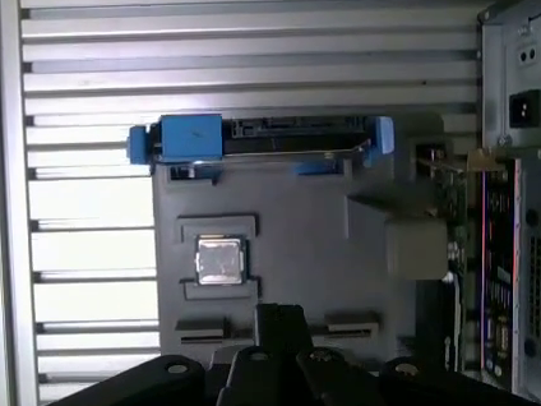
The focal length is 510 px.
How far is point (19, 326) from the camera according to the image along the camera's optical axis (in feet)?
1.238

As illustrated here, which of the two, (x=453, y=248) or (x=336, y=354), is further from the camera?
(x=453, y=248)

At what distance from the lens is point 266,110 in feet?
1.226

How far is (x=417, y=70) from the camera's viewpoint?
37.7 cm

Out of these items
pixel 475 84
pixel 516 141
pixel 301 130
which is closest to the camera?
pixel 301 130

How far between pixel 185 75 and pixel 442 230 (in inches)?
8.63

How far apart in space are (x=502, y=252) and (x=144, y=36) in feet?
0.971

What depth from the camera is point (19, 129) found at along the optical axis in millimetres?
364

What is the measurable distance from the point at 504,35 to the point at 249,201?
21.8cm

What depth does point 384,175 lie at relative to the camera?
375 millimetres

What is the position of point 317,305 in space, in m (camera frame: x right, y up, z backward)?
(0.034, -0.076, -0.380)

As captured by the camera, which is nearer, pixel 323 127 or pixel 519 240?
pixel 323 127

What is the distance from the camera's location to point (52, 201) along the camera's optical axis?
37.1 cm

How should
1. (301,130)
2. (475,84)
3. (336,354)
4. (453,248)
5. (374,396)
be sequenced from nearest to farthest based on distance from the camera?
(374,396)
(336,354)
(301,130)
(453,248)
(475,84)

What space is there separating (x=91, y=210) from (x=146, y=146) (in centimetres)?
18.1

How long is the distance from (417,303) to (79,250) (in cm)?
24.9

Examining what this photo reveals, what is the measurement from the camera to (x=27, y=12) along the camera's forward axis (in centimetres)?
35.8

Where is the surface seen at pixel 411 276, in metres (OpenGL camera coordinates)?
(0.066, -0.034, -0.243)

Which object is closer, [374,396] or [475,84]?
[374,396]

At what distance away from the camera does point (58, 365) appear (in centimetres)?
38.2

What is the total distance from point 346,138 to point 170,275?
20.0 centimetres

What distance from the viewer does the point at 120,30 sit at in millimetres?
362

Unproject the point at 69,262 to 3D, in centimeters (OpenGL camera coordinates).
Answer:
(-15.2, -4.5, -37.5)
